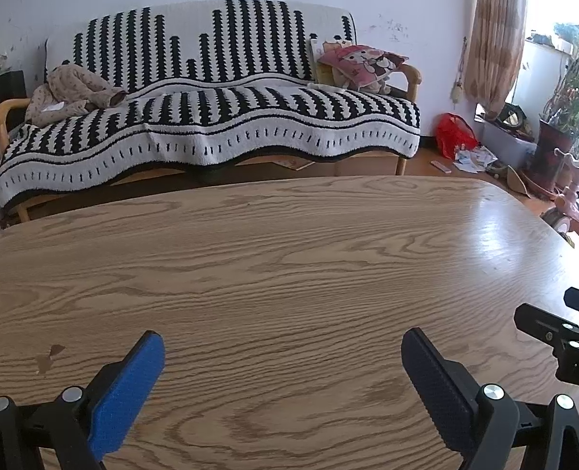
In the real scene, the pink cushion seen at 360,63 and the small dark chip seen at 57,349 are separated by 135.0 cm, point to point.
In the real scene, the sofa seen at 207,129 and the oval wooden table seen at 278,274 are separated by 67.2 cm, point to point.
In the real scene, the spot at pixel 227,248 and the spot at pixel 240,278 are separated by 5.2 cm, point to point.
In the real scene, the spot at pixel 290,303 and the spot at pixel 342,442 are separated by 14.6 cm, point to point.
